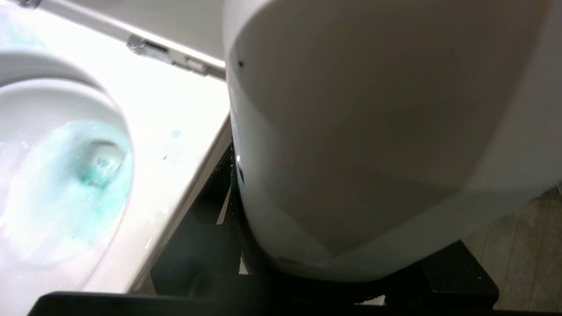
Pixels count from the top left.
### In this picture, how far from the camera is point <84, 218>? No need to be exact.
0.47 meters

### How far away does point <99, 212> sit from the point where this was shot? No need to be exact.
0.48 meters

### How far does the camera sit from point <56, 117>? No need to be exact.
0.45 meters

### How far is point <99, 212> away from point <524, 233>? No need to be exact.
1.09 meters

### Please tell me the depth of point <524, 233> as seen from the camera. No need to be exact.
0.82 meters

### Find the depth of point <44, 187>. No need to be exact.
0.47 meters

